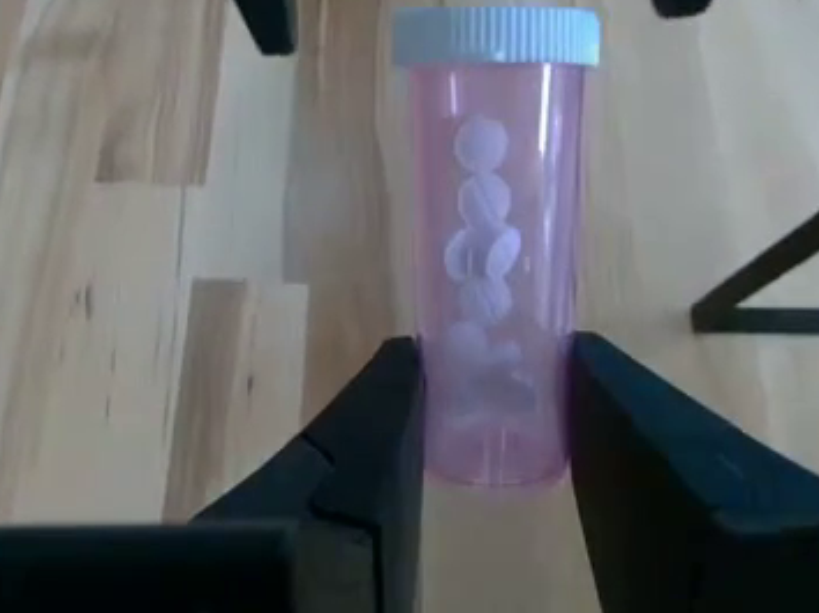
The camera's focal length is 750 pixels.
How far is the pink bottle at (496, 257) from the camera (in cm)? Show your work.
True span: about 6.8 cm
Edge pixels: (496, 8), (496, 484)
Span in pixels = 484 - 8 = 476 px
Depth = focal length * true span / span in pixels = 750 * 6.8 / 476 = 10.7 cm
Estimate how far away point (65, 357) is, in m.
0.266
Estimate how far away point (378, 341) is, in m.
0.282
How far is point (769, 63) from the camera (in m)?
0.356
